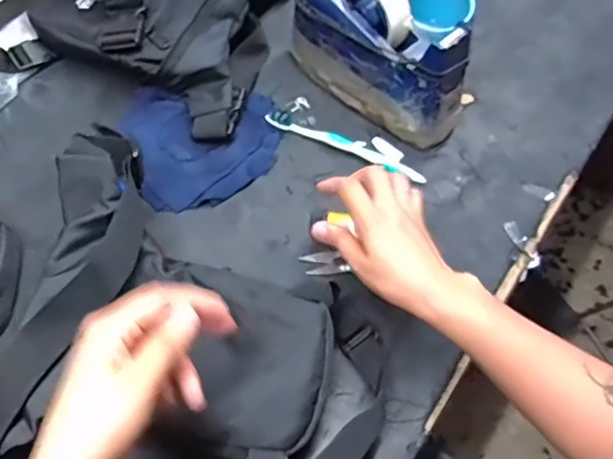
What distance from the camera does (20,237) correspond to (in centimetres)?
54.5

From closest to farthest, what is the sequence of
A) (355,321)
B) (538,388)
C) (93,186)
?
(538,388)
(93,186)
(355,321)

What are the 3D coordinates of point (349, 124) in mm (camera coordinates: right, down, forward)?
(44, -113, 632)

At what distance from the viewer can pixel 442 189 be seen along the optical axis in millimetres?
590

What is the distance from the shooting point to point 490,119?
2.097 ft

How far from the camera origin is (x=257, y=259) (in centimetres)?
54.2

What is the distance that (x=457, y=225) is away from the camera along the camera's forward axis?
570 mm

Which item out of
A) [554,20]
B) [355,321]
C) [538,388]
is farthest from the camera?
[554,20]

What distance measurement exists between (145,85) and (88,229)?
229mm

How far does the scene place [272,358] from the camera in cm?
43.4

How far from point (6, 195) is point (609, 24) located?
0.698 m

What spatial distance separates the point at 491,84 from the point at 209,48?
12.36 inches

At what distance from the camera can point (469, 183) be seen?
59.1cm

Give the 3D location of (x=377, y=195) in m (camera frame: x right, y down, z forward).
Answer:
(0.056, -0.027, 0.473)

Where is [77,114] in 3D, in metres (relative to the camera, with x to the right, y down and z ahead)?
(-0.260, -0.129, 0.617)

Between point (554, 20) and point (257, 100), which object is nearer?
point (257, 100)

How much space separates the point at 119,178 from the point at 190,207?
4.36 inches

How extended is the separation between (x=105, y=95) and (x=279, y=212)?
25.2 centimetres

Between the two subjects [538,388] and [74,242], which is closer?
[538,388]

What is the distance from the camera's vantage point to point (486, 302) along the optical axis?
43.8 cm

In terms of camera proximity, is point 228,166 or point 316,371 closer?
point 316,371

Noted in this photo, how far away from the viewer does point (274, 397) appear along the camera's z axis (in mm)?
421

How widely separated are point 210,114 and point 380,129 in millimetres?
181
